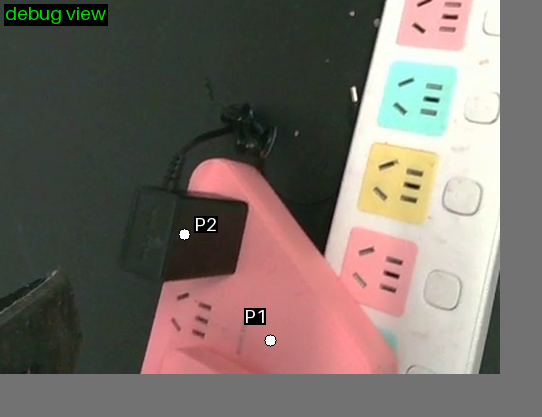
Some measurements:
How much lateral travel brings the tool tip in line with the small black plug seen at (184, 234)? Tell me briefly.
Approximately 5.2 cm left.

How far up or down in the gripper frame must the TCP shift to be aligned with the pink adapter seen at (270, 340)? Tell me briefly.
A correction of 10.6 cm down.

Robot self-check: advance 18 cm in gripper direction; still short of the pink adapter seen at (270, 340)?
No.

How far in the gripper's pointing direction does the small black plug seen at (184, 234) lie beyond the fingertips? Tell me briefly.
The small black plug seen at (184, 234) is 9.4 cm ahead.

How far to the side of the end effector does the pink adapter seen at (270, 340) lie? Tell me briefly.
1.9 cm left, approximately.

